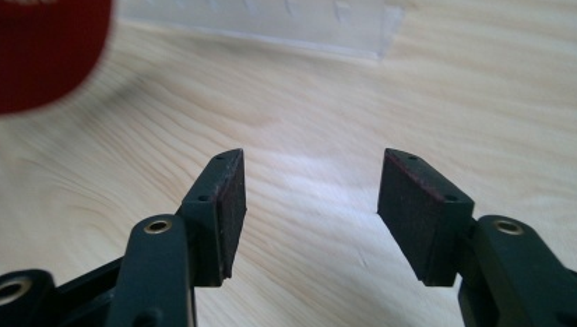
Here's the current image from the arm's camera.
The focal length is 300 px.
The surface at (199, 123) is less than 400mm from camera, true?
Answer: yes
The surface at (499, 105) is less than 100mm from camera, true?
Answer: no
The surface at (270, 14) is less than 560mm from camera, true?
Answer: yes
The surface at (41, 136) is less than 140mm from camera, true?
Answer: no
